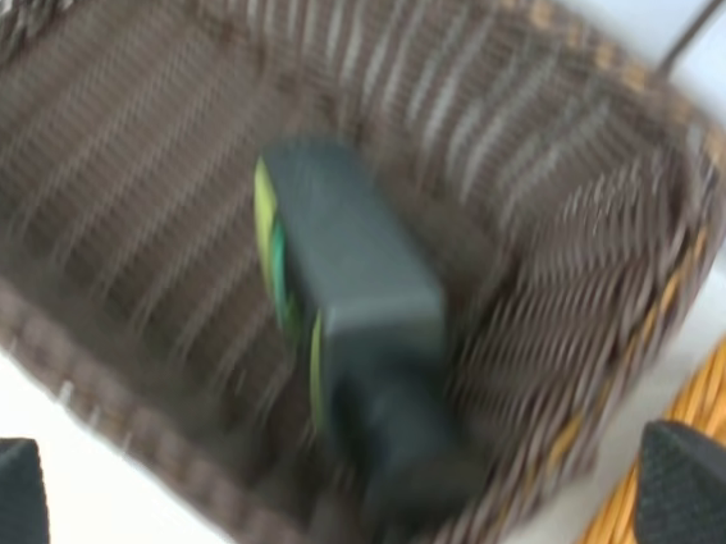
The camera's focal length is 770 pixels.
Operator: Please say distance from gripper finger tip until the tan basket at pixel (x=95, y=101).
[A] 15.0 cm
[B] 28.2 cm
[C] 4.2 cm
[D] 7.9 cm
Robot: [B] 28.2 cm
